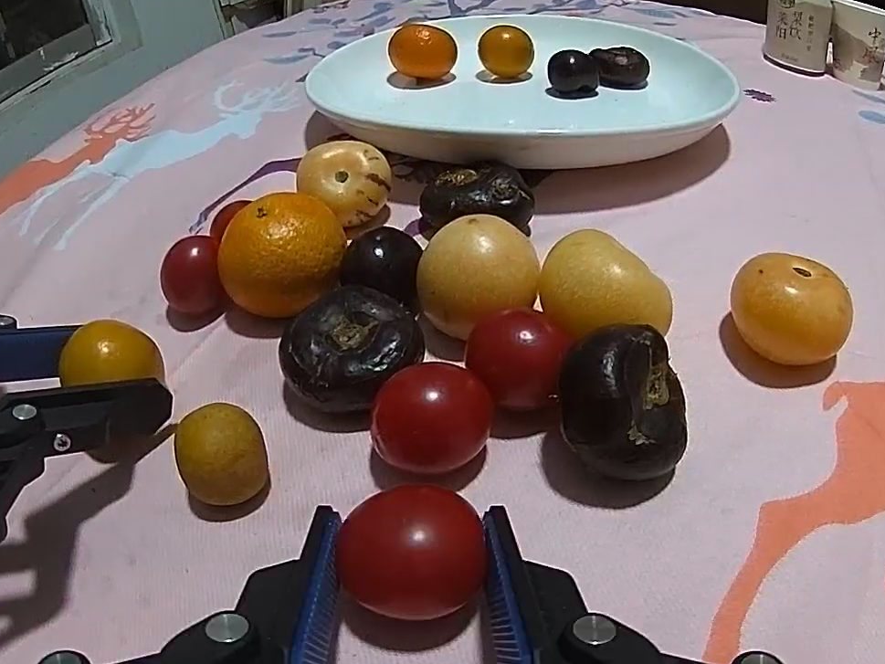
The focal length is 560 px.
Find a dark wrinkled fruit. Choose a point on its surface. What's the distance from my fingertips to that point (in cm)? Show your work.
Where the fingertips would meet: pixel (417, 536), depth ~ 12.9 cm
Dark wrinkled fruit: pixel (625, 424), depth ~ 12.4 cm
Forward = object depth - fingertip depth = 12.4 - 12.9 = -0.5 cm
Right of the fingertips ~ 4.8 cm
Down from the fingertips ~ -2.7 cm
Total distance = sqrt(forward**2 + right**2 + down**2) = sqrt((-0.5)**2 + 4.8**2 + (-2.7)**2) = 5.5 cm
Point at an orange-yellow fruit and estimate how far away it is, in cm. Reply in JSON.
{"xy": [279, 255], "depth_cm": 18.0}
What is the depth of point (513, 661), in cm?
8.2
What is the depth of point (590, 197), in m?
0.24
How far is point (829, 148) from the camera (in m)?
0.26
